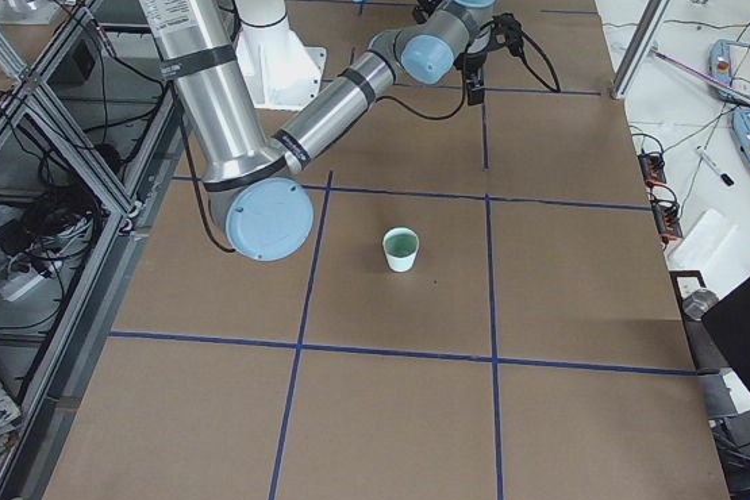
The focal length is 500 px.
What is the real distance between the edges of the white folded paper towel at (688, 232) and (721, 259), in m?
0.100
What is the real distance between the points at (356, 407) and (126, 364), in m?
0.473
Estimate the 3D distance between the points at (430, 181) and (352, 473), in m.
0.681
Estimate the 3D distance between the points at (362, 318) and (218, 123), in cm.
57.0
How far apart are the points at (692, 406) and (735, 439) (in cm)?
15.5
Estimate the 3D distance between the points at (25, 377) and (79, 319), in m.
0.240
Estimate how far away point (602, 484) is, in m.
0.882
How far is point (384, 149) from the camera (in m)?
1.338
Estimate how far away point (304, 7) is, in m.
1.704
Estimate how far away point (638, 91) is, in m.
1.617
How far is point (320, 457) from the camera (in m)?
0.909
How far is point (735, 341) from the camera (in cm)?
92.0
